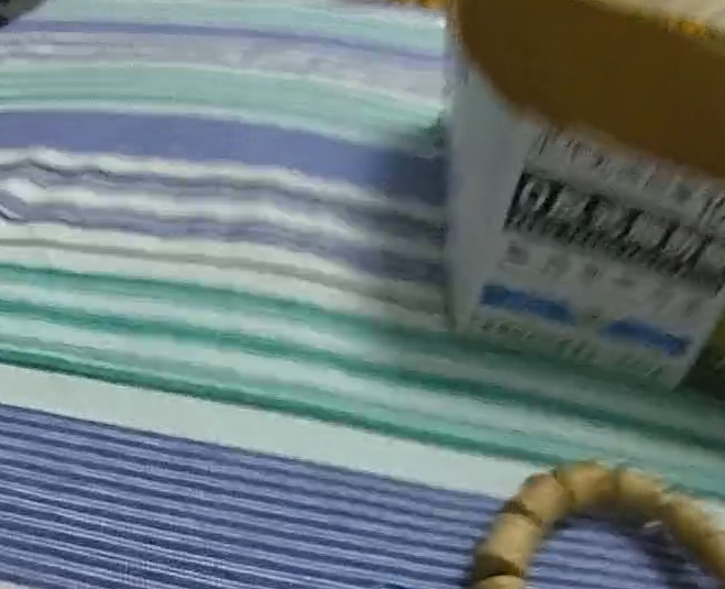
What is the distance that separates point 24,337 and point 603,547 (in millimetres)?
178

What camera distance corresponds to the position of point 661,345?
0.706 feet

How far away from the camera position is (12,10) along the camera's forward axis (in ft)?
5.38

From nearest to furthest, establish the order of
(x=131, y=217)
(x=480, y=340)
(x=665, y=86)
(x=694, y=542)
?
(x=694, y=542) → (x=480, y=340) → (x=131, y=217) → (x=665, y=86)

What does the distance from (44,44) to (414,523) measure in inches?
16.60

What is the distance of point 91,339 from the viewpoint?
192 mm

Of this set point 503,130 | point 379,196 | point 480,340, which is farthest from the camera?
point 379,196

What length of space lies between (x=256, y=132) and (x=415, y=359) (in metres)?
0.16

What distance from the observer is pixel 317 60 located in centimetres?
43.3

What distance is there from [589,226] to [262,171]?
0.15 m

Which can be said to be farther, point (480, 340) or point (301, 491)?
point (480, 340)

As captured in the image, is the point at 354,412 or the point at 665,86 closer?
the point at 354,412

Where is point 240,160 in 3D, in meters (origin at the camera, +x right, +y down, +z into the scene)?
(-0.052, -0.061, 0.298)

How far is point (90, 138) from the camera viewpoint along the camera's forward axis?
0.30 m

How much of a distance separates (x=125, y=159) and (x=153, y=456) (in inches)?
6.64

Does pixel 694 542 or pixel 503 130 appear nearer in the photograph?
pixel 694 542

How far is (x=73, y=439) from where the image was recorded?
162mm

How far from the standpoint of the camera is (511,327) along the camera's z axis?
220 mm

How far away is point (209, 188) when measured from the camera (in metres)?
0.27

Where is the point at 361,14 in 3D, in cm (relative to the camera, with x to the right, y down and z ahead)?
(0.6, -24.6, 56.1)

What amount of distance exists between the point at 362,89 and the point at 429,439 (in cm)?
26.7

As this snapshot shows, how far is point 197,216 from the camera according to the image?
0.26m

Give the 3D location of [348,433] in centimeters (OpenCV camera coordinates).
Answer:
(-0.4, 3.7, 18.2)
